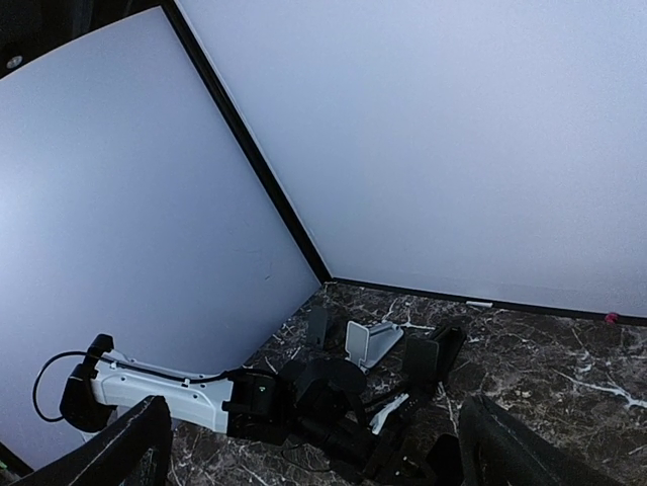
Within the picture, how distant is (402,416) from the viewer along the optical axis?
16.33 inches

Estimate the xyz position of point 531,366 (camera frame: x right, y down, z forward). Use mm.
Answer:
(353, 197, 462)

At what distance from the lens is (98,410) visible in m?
0.36

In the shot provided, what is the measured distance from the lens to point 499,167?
482 millimetres

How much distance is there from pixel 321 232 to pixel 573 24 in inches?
30.42

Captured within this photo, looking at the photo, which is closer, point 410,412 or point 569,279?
point 410,412

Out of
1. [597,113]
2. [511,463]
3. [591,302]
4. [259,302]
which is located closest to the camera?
[511,463]

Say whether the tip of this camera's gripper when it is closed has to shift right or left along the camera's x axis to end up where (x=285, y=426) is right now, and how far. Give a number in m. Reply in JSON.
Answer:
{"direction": "left", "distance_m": 0.035}

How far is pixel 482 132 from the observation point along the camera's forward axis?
468 millimetres

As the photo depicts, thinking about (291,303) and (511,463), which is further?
(291,303)

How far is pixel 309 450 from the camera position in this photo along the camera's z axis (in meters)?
0.54

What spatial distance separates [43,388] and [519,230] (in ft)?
3.44

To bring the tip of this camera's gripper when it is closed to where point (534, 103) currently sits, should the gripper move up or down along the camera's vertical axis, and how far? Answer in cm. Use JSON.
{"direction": "up", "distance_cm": 24.4}

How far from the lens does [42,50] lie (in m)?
1.87

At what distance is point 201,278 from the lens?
0.85m

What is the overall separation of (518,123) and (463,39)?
14.1 centimetres

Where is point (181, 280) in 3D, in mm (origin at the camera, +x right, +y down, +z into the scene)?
(-329, 91, 817)

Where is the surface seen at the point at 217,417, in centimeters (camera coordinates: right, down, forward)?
(-11.2, 20.3, 36.1)

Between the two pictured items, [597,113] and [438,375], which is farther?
[438,375]

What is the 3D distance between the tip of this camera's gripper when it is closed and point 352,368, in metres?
0.33

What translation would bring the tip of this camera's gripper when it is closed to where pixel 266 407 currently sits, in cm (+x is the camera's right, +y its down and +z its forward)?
(-5.6, 13.8, 27.7)

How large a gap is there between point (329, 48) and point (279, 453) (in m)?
0.75

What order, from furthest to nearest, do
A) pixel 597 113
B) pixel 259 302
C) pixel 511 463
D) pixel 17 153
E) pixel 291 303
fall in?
pixel 291 303 > pixel 259 302 > pixel 17 153 > pixel 597 113 > pixel 511 463

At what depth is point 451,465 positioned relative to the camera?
396 millimetres

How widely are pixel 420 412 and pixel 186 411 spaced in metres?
0.36

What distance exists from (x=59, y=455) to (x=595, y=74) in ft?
4.17

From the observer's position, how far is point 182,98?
0.80m
